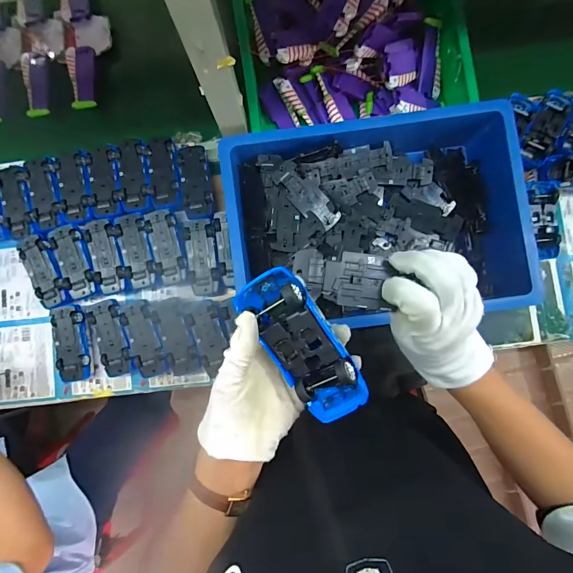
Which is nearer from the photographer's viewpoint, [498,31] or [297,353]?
[297,353]

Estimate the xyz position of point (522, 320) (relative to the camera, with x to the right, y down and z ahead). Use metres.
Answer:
(0.418, 0.061, 0.608)

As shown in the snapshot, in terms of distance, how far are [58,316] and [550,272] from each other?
0.861 metres

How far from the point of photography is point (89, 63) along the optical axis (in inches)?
25.31

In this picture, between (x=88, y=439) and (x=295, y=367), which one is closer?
(x=295, y=367)

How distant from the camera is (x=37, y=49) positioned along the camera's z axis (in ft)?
2.126

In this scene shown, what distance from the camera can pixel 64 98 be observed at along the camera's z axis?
658 mm

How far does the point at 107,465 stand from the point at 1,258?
52.3 cm

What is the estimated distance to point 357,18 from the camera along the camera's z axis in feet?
1.860

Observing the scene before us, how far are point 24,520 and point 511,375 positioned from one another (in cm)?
101.5

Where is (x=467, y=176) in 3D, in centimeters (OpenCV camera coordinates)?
(32.7, -19.8, 62.2)

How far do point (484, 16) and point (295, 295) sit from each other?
866mm

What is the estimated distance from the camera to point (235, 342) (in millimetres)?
252

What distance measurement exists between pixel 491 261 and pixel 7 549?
0.894 m

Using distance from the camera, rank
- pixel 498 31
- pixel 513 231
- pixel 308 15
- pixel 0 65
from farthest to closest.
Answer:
pixel 498 31
pixel 0 65
pixel 308 15
pixel 513 231

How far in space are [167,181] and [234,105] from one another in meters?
0.188

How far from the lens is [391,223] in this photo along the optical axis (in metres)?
0.612

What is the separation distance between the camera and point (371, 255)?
0.304 metres

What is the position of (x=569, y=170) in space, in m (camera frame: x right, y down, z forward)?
(0.492, -0.202, 0.597)

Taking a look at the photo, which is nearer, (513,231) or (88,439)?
(513,231)

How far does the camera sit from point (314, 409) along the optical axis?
0.292 m

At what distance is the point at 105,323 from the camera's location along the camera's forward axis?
592 mm

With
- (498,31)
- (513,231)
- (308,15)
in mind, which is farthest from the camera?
(498,31)
